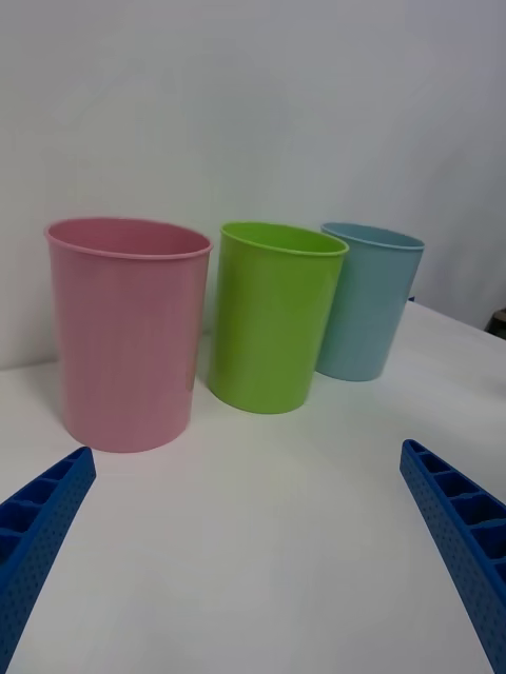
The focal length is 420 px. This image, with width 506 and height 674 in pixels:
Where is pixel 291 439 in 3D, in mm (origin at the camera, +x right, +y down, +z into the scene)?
(47, 119, 490)

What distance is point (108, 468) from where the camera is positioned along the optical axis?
421 mm

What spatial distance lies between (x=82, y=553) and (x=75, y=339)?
0.612 feet

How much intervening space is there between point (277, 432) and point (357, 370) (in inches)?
7.36

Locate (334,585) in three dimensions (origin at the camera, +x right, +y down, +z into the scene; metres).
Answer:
(0.067, 0.198, 0.331)

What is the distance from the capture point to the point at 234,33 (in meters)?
0.523

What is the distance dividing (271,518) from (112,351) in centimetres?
21.6

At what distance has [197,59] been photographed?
50.9 centimetres

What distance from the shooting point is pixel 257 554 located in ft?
1.143

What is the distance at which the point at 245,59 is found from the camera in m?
0.545

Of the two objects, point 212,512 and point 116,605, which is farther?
point 212,512

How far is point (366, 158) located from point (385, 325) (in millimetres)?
372

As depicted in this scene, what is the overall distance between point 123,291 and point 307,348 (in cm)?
23.5

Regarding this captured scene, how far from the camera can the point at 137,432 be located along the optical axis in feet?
1.419

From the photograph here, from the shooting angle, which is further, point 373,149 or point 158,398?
point 373,149

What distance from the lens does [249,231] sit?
563 mm

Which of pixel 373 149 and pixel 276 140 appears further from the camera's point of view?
pixel 373 149

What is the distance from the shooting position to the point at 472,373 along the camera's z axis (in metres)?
0.693

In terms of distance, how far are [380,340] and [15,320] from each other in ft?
1.627

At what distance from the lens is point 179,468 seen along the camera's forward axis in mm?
431

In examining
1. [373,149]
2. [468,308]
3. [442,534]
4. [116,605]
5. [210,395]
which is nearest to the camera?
[442,534]

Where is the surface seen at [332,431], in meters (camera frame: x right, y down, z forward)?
(0.100, 0.114, 0.512)

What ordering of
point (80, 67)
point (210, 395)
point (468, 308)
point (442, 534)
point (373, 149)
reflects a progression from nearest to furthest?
point (442, 534)
point (80, 67)
point (210, 395)
point (373, 149)
point (468, 308)
